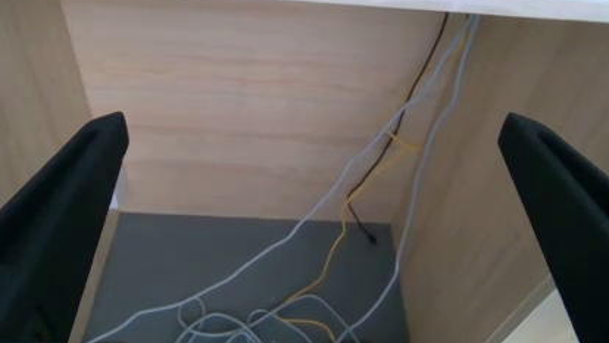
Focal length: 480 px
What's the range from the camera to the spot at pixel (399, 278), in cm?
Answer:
Somewhere near 123.1 cm.
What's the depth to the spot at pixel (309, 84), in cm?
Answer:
That's 98.0 cm.
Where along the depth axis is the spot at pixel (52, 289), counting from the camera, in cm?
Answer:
Somewhere near 8.7 cm.
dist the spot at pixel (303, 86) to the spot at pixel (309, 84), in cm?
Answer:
Close to 1.3 cm.
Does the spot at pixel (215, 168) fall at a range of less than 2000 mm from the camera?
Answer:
yes
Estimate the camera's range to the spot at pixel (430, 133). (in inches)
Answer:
Depth: 41.5 in.
